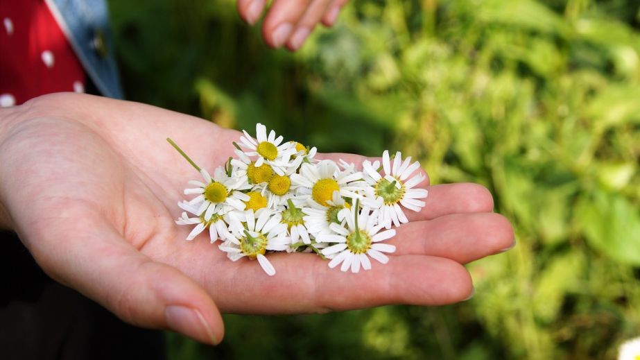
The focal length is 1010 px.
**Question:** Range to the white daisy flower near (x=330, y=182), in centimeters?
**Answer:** 32.7 cm

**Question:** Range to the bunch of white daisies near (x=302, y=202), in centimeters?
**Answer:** 33.2 cm

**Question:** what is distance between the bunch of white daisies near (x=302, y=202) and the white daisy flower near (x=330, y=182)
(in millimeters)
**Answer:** 12 mm

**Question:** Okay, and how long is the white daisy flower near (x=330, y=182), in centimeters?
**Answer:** 2.7 cm

